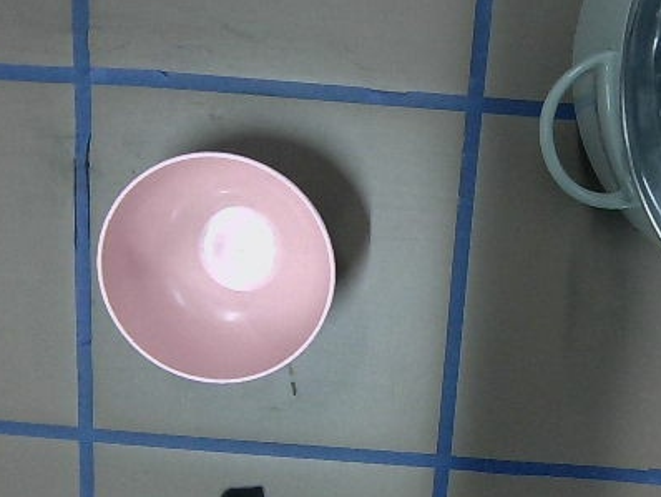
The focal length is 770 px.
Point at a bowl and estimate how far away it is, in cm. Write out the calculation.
Pixel: (215, 248)
Endpoints: (98, 267), (334, 267)
Apparent span = 334 − 98 = 236 px
Real span ≈ 13.3 cm
Depth = focal length × real span ÷ apparent span = 770 × 13.3 ÷ 236 = 43.4 cm
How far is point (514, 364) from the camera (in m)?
0.499
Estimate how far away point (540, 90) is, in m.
0.465
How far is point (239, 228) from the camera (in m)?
0.477
